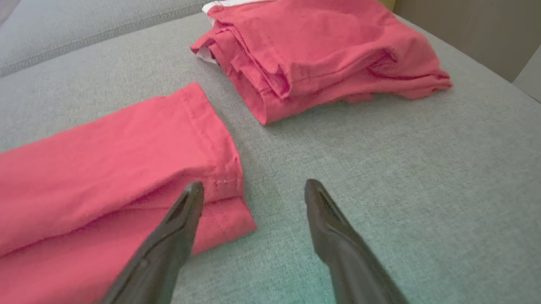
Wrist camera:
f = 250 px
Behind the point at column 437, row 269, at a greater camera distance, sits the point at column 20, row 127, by 67 millimetres.
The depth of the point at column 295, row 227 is 139 millimetres.
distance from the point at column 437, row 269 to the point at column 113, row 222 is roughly 173 millimetres
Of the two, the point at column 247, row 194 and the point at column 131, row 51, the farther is the point at column 131, row 51.
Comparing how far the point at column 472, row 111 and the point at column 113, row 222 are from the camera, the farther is the point at column 472, row 111.
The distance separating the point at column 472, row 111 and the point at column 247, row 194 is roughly 177 millimetres.
